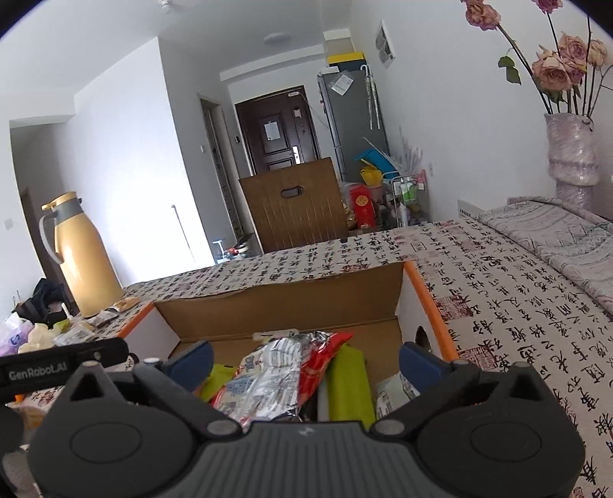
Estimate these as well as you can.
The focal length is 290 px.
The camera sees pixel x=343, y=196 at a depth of 1.842 metres.
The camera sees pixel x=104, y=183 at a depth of 2.455 metres.
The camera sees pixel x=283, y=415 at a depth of 0.152 metres.
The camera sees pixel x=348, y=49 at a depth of 2.696 metres.
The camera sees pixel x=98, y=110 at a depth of 2.097 metres.
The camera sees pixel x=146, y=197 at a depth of 2.530 metres.
